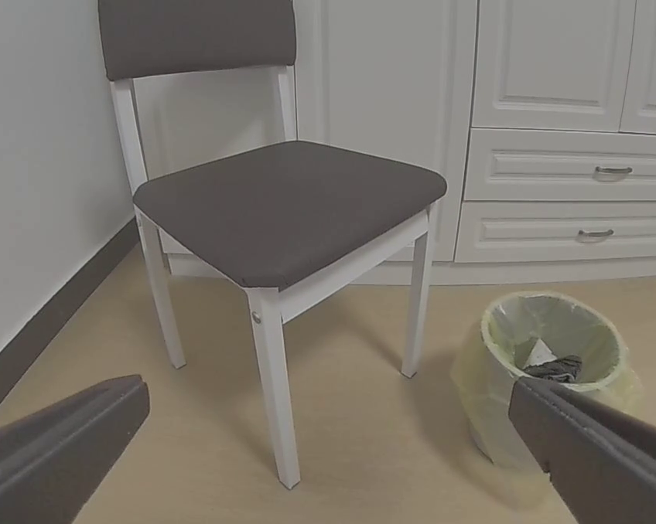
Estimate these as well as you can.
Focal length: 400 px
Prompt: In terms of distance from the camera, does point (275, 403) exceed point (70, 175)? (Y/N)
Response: N

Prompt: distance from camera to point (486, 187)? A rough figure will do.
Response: 928 mm

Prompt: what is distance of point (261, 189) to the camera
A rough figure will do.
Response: 563 mm

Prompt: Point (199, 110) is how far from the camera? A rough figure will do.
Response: 863 mm

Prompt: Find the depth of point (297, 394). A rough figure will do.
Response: 802 mm

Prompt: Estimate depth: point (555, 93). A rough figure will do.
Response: 791 mm

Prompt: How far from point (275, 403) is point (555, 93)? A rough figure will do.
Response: 859 mm

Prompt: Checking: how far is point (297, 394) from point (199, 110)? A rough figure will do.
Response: 663 mm

